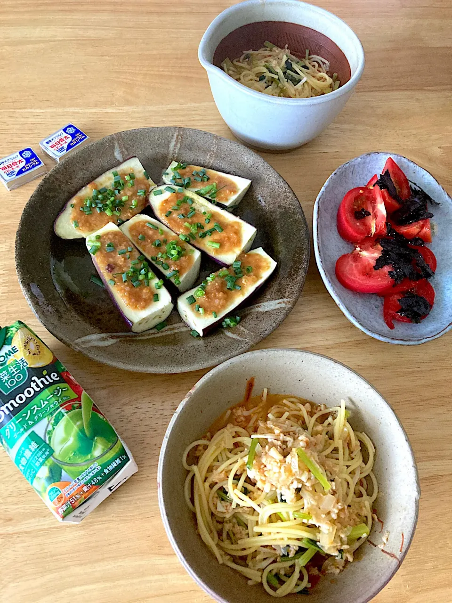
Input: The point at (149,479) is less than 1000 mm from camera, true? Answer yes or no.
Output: yes
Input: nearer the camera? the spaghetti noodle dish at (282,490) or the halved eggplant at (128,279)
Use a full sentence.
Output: Looking at the spaghetti noodle dish at (282,490) and the halved eggplant at (128,279), what sits nearer the lens is the spaghetti noodle dish.
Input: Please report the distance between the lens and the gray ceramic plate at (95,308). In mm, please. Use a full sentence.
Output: The camera's distance to the gray ceramic plate at (95,308) comes out to 570 mm.
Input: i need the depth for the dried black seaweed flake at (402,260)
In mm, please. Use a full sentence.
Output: The z-distance from the camera to the dried black seaweed flake at (402,260) is 581 mm.
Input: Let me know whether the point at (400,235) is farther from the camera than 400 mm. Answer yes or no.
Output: yes
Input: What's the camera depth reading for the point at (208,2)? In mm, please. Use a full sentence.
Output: Along the camera's viewing axis, the point at (208,2) is 753 mm out.
